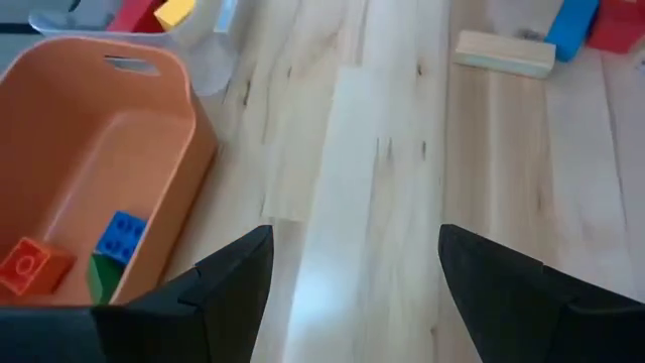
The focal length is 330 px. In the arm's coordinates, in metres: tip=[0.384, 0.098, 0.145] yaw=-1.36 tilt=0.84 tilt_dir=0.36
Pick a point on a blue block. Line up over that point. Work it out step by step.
Blue block: at (122, 235)
Going straight down, the gripper lands at: (372, 299)
Error right in the image ≈ -0.179 m
Error up in the image ≈ 0.044 m
Image right, in the arm's axes = (cos(yaw), sin(yaw)) = (cos(-1.36), sin(-1.36)) = (0.209, -0.978)
Image up, in the arm's axes = (-sin(yaw), cos(yaw)) = (0.978, 0.209)
Move = error right × image right + error up × image up = -0.179 × (0.209, -0.978) + 0.044 × (0.978, 0.209) = (0.006, 0.184) m
Goal = tip + move = (0.384, 0.098) + (0.006, 0.184) = (0.390, 0.282) m
Length of the move = √(0.006² + 0.184²) = 0.184 m
Lined up before moving (within 0.02 m)? 0.184 ≥ 0.02, so no
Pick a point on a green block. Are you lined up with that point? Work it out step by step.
Green block: at (104, 268)
Going straight down, the gripper lands at: (372, 299)
Error right in the image ≈ -0.184 m
Error up in the image ≈ 0.020 m
Image right, in the arm's axes = (cos(yaw), sin(yaw)) = (cos(-1.36), sin(-1.36)) = (0.209, -0.978)
Image up, in the arm's axes = (-sin(yaw), cos(yaw)) = (0.978, 0.209)
Move = error right × image right + error up × image up = -0.184 × (0.209, -0.978) + 0.020 × (0.978, 0.209) = (-0.019, 0.184) m
Goal = tip + move = (0.384, 0.098) + (-0.019, 0.184) = (0.365, 0.282) m
Length of the move = √((-0.019)² + 0.184²) = 0.185 m
Lined up (within 0.02 m)? 0.185 ≥ 0.02, so no
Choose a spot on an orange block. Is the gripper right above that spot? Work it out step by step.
Orange block: at (36, 263)
Going straight down, the gripper lands at: (372, 299)
Error right in the image ≈ -0.243 m
Error up in the image ≈ 0.025 m
Image right, in the arm's axes = (cos(yaw), sin(yaw)) = (cos(-1.36), sin(-1.36)) = (0.209, -0.978)
Image up, in the arm's axes = (-sin(yaw), cos(yaw)) = (0.978, 0.209)
Move = error right × image right + error up × image up = -0.243 × (0.209, -0.978) + 0.025 × (0.978, 0.209) = (-0.026, 0.243) m
Goal = tip + move = (0.384, 0.098) + (-0.026, 0.243) = (0.358, 0.341) m
Length of the move = √((-0.026)² + 0.243²) = 0.244 m
Lined up (within 0.02 m)? 0.244 ≥ 0.02, so no
